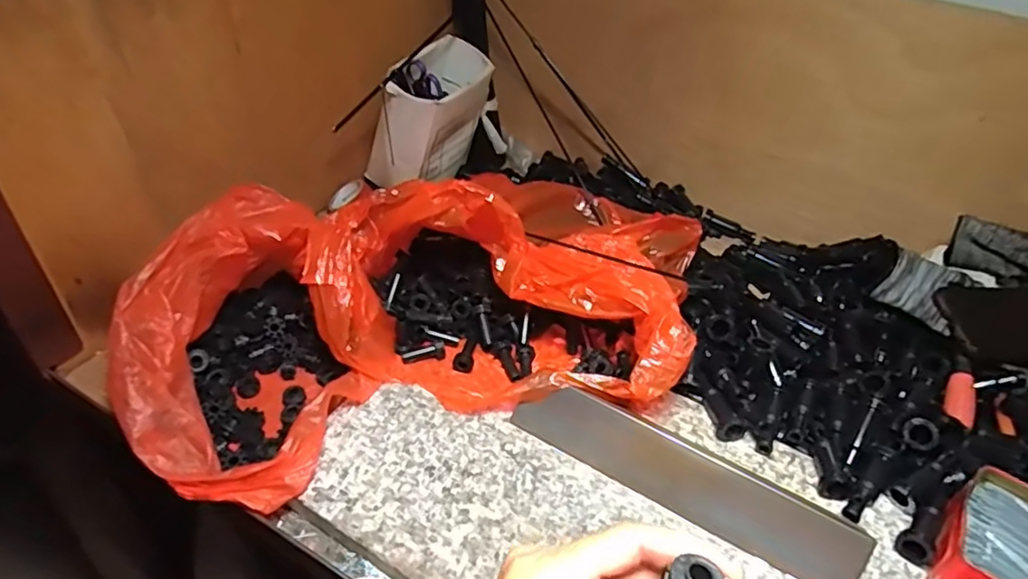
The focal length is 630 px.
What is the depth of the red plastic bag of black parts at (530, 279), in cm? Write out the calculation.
Endpoints: (302, 279), (684, 292)
True size ≈ 35.7 cm
Apparent size = √((684 - 302)² + (292 - 279)²) = 382 px
Distance from the camera = focal length × true size / apparent size = 630 × 35.7 / 382 = 58.9 cm
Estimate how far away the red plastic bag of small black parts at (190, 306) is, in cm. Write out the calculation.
Endpoints: (255, 186), (257, 512)
True size ≈ 26.5 cm
Apparent size = √((257 - 255)² + (512 - 186)²) = 326 px
Distance from the camera = focal length × true size / apparent size = 630 × 26.5 / 326 = 51.2 cm
